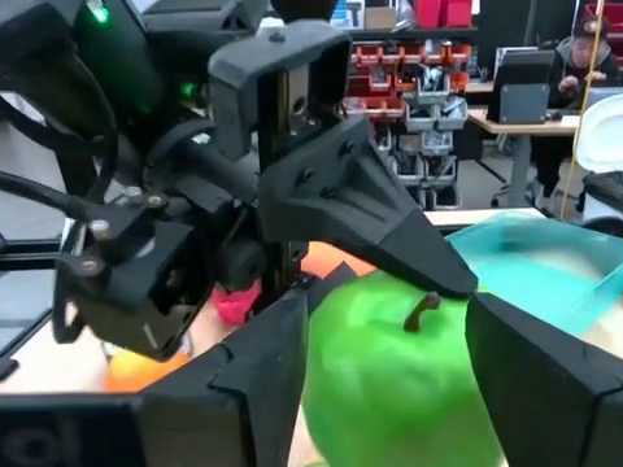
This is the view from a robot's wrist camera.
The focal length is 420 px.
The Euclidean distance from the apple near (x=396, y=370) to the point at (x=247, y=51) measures 10.7 cm.
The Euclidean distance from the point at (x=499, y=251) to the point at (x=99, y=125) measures 55.7 cm.
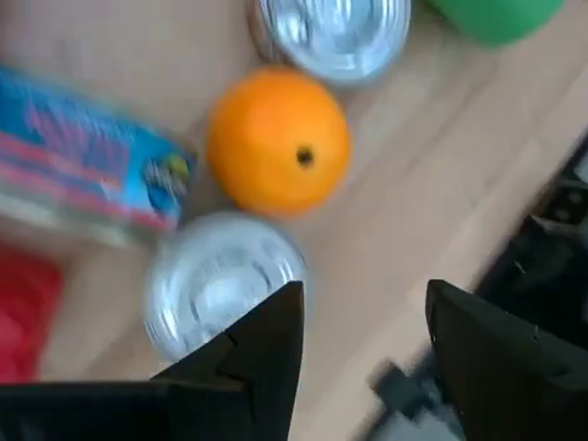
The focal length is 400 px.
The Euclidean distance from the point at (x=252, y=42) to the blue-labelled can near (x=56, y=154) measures 13.3 cm.
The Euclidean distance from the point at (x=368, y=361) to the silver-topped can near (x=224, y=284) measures 14.1 cm.
